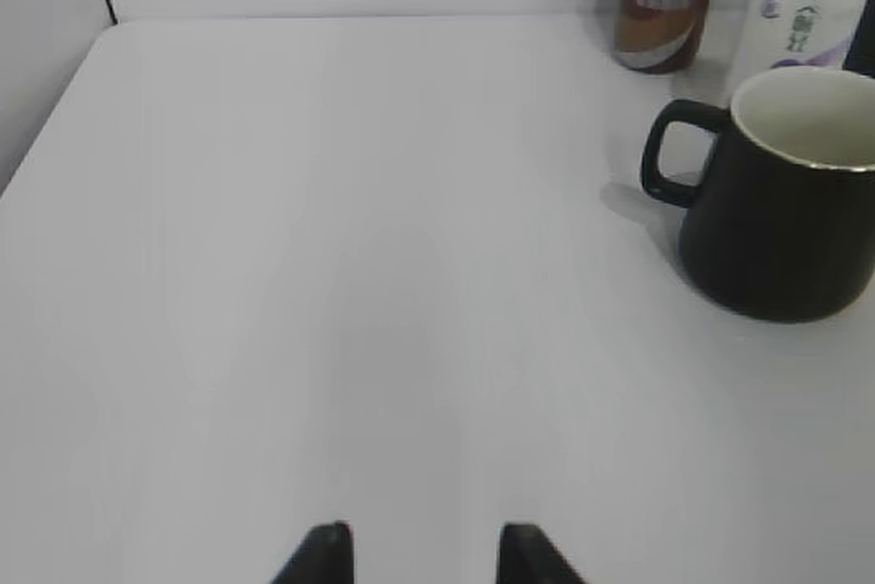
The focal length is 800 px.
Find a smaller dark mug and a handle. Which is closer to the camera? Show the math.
Smaller dark mug: pixel (793, 205), depth ≈ 34.1 cm
Handle: pixel (703, 115), depth ≈ 37.8 cm
Compare the depths: 34.1 < 37.8
Closer to the camera: smaller dark mug
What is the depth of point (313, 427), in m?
0.35
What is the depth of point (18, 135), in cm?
53.4
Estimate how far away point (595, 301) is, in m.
0.40
